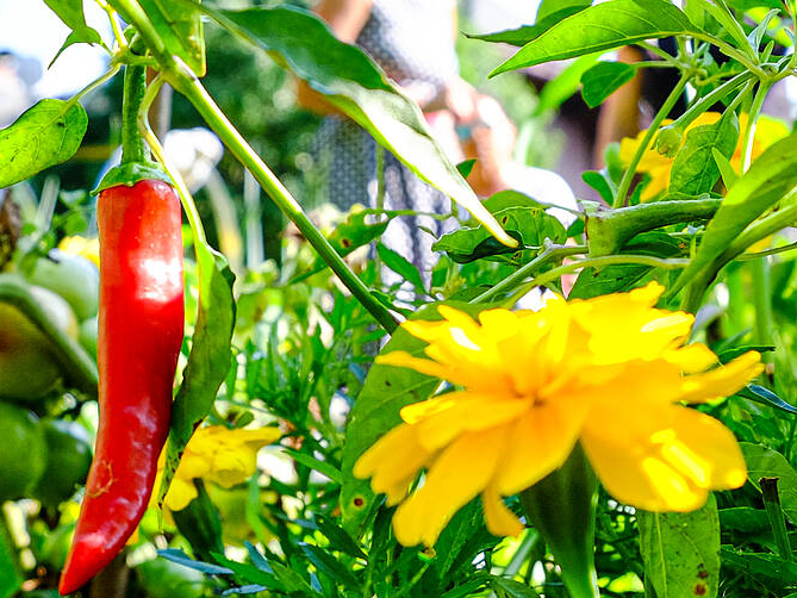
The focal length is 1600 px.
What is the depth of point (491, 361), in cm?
27.5
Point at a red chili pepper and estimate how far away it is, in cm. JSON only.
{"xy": [129, 356], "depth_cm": 34.6}
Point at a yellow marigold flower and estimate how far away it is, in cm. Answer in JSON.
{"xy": [559, 409], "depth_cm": 27.2}
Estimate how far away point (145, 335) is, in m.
0.345
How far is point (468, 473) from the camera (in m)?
0.267
